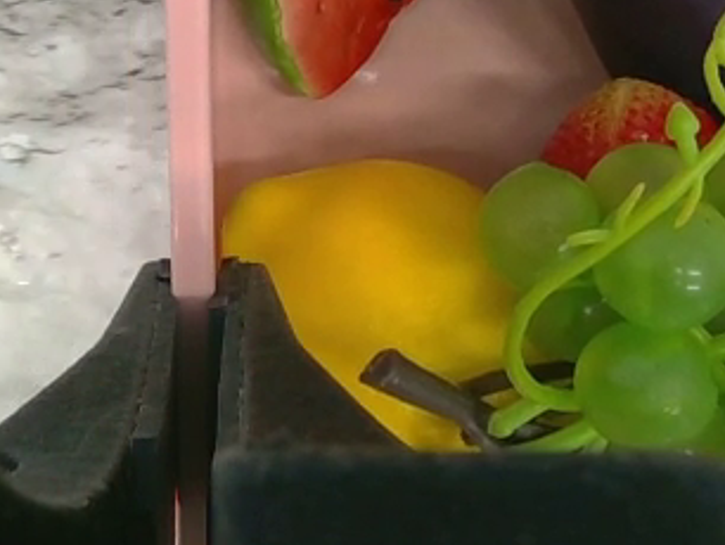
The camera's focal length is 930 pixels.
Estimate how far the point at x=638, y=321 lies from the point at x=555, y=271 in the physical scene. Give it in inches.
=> 0.5 inches
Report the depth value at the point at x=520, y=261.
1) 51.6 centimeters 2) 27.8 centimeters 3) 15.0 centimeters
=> 3
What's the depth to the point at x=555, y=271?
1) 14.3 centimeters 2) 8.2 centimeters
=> 1
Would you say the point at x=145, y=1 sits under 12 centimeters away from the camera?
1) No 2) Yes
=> 1
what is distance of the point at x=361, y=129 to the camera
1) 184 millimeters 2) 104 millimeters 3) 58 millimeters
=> 1
